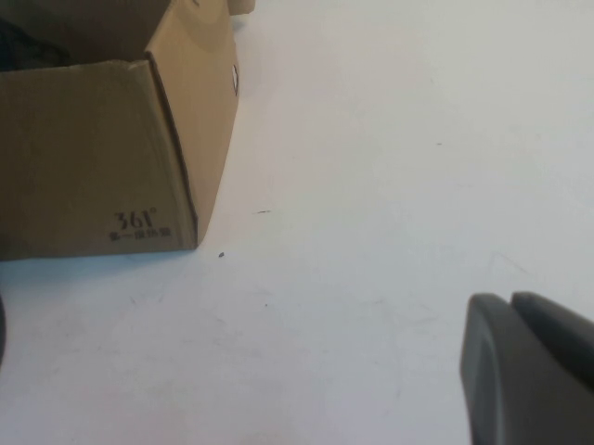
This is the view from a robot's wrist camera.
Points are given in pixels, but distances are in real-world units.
Can you estimate how far the point at (408,409) is from the point at (31,75)? Roughly is fine. 24 cm.
What distance separates the point at (509,55) from the camera? Roughly is fine. 51 cm.
How much further away from here is the point at (285,141) than the point at (364,274)? Roughly is fine. 12 cm.
